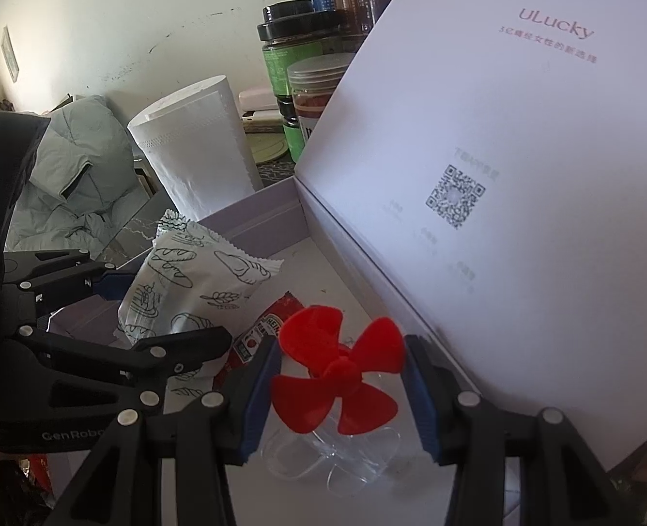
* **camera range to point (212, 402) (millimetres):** 73
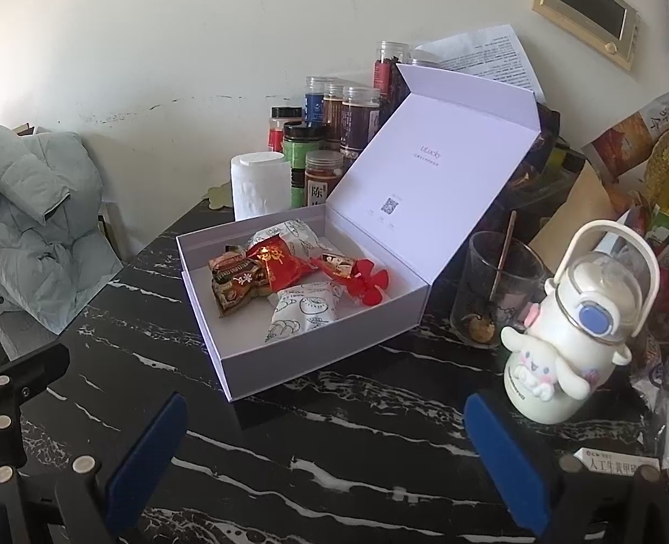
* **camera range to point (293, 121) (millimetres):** 546
